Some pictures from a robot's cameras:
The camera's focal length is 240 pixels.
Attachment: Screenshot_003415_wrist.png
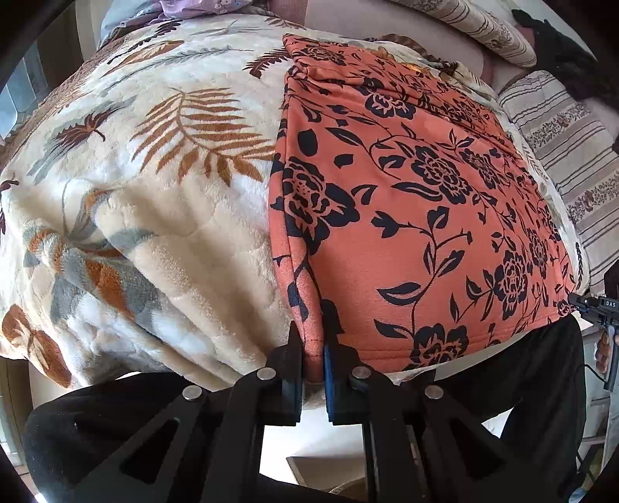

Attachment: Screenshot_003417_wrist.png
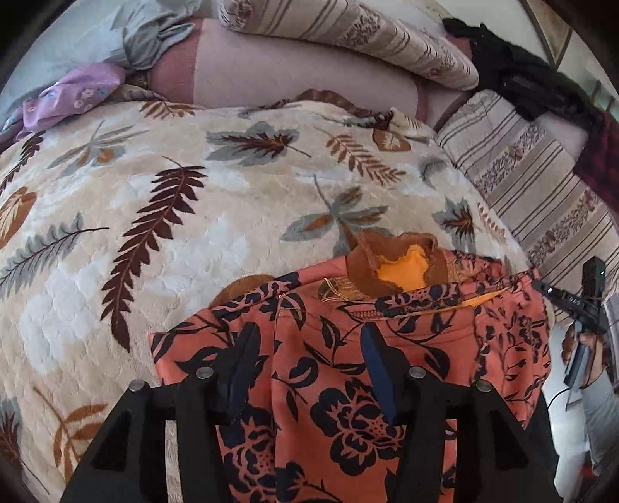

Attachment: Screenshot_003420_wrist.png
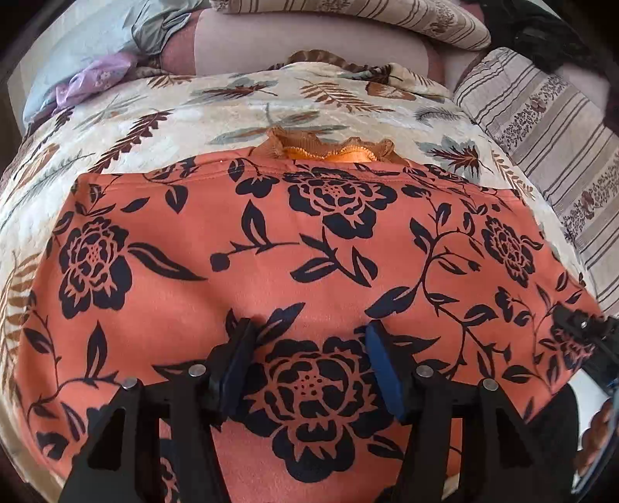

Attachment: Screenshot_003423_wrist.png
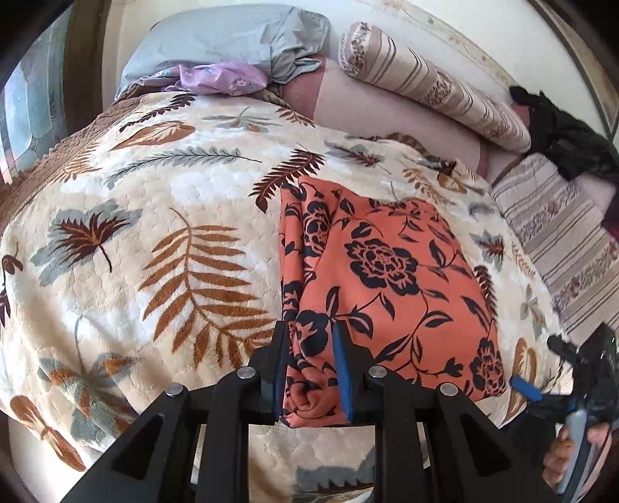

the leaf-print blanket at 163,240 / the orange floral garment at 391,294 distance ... 21.7 centimeters
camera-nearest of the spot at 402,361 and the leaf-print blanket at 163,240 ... The spot at 402,361
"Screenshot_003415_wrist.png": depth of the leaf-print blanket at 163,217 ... 11.7 centimeters
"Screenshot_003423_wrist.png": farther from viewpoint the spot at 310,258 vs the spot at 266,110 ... The spot at 266,110
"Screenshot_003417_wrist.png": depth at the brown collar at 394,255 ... 24.8 centimeters
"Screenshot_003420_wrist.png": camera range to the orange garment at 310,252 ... 12.8 centimeters
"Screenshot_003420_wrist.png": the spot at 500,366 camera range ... 10.1 centimeters
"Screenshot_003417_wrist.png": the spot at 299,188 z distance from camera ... 27.6 centimeters
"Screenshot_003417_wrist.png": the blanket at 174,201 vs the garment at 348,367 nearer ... The garment
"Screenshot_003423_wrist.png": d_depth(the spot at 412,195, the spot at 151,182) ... 18.4 centimeters
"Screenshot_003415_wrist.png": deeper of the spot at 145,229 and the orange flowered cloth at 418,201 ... The orange flowered cloth at 418,201
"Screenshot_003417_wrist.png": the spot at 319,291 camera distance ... 19.5 centimeters
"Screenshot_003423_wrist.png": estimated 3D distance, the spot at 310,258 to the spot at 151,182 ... 23.9 centimeters
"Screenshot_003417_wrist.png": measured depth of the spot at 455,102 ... 54.3 centimeters
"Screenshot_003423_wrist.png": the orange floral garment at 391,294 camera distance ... 18.4 centimeters
